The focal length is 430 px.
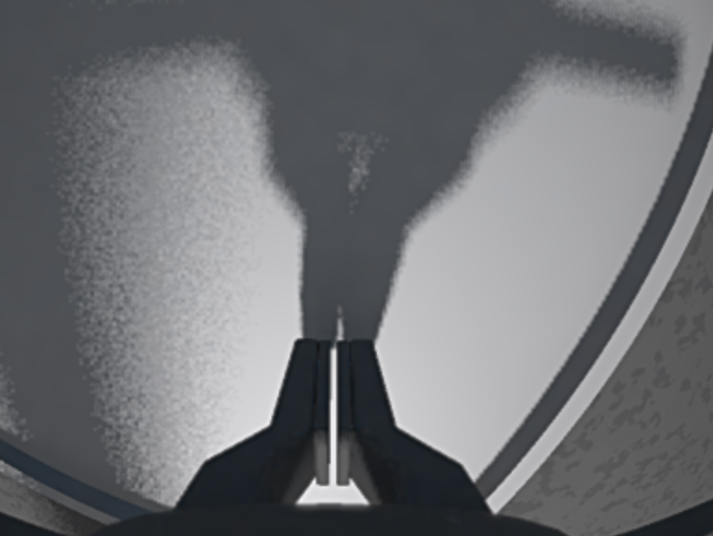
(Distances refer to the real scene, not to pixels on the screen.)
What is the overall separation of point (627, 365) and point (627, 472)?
0.06 metres

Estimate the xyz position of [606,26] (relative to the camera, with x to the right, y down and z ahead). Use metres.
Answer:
(0.053, -0.050, 0.070)

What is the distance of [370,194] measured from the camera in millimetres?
82

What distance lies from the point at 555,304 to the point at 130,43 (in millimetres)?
108

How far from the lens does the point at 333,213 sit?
0.08 meters

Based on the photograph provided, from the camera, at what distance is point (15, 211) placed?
0.08m

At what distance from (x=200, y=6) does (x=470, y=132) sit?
0.187 feet

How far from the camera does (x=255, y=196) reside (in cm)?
8.1

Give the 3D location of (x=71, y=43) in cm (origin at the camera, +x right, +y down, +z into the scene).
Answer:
(-5.9, -4.5, 6.6)

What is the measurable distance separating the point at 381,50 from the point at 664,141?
0.226 feet

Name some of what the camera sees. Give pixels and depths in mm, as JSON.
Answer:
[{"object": "tray", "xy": [294, 117], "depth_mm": 76}]

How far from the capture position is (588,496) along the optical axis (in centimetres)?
13.3

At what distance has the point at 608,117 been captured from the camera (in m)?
0.08

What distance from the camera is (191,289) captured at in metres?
0.09

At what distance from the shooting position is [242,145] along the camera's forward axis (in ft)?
0.25
